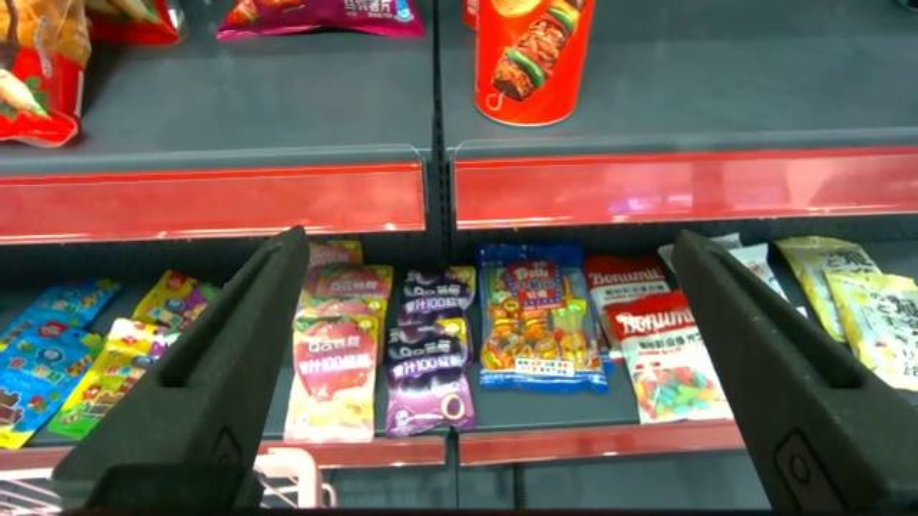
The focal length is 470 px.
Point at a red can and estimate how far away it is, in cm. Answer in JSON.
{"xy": [534, 30], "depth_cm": 23.9}
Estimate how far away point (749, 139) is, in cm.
25.7
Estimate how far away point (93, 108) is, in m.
0.30
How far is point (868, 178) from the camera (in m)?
0.26
